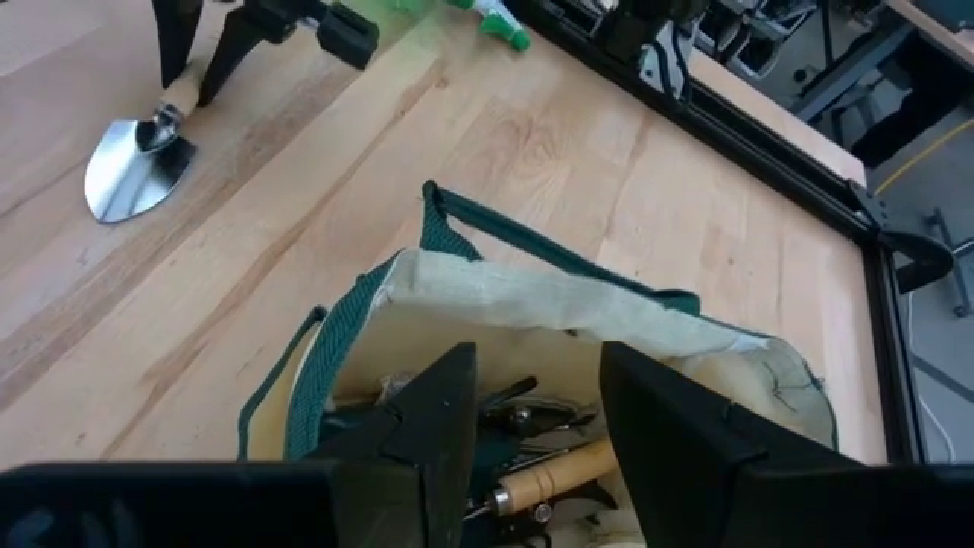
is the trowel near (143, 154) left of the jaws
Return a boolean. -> True
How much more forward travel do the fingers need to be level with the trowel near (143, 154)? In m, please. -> Close to 0.202 meters.
